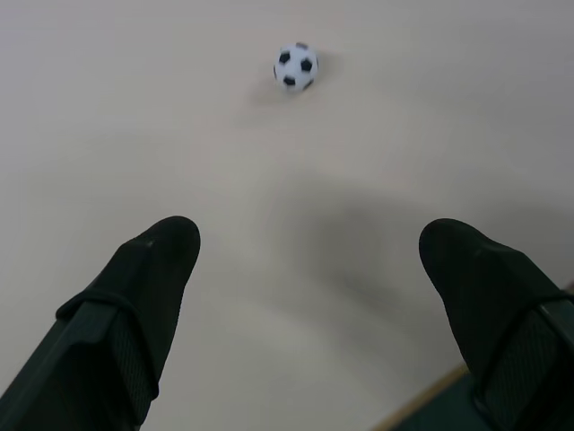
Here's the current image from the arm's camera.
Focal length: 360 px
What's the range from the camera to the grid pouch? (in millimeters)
I can't see the grid pouch here.
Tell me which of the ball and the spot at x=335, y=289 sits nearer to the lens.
The spot at x=335, y=289.
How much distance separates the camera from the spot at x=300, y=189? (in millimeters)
~151 millimeters.
